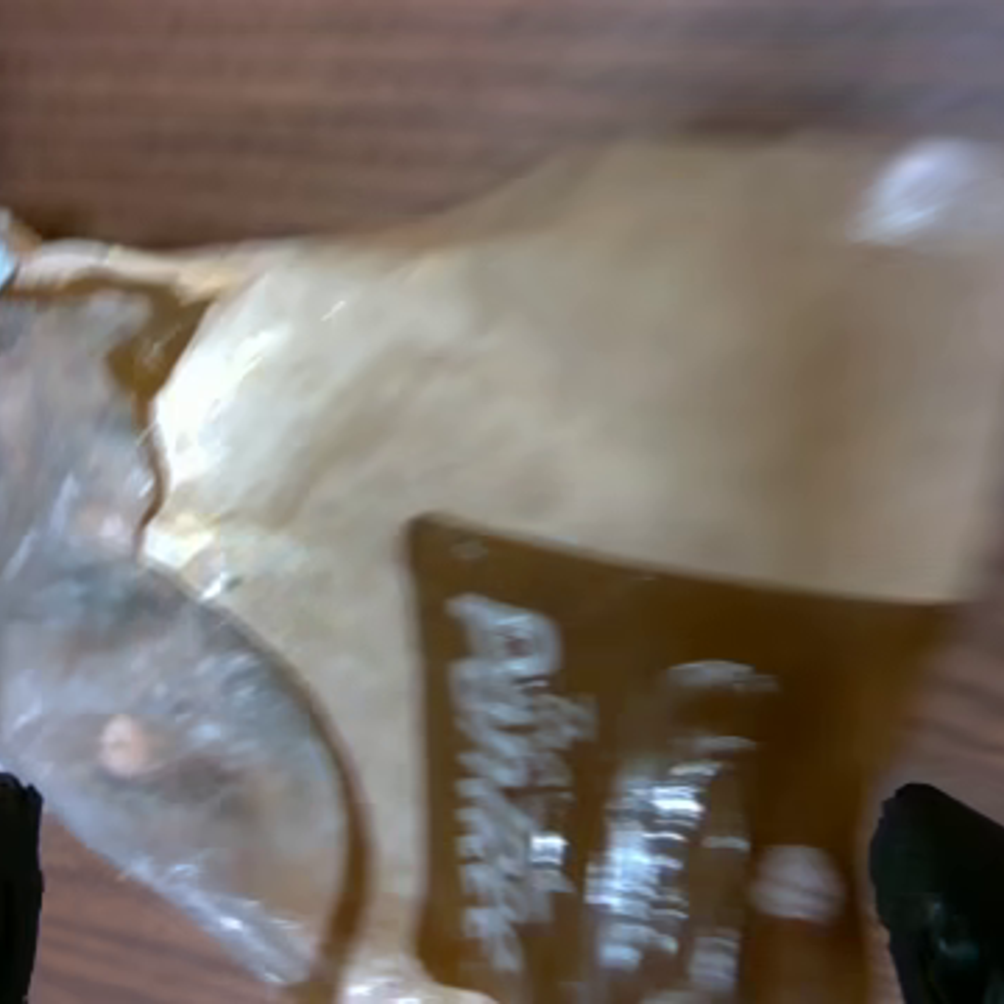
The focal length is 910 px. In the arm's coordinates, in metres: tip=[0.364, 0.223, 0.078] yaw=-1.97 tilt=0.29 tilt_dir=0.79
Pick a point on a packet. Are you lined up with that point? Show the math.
Packet: at (478, 506)
Going straight down, the gripper lands at: (597, 560)
Gap right in the picture ≈ -0.023 m
Gap up in the picture ≈ 0.008 m
Picture right, in the arm's axes = (cos(yaw), sin(yaw)) = (cos(-1.97), sin(-1.97)) = (-0.389, -0.921)
Picture up, in the arm's axes = (-sin(yaw), cos(yaw)) = (0.921, -0.389)
Move = gap right × picture right + gap up × picture up = -0.023 × (-0.389, -0.921) + 0.008 × (0.921, -0.389) = (0.016, 0.018) m
Target = tip + move = (0.364, 0.223) + (0.016, 0.018) = (0.380, 0.241) m
Distance to move = √(0.016² + 0.018²) = 0.024 m
Lined up (within 0.02 m)? 0.024 ≥ 0.02, so no
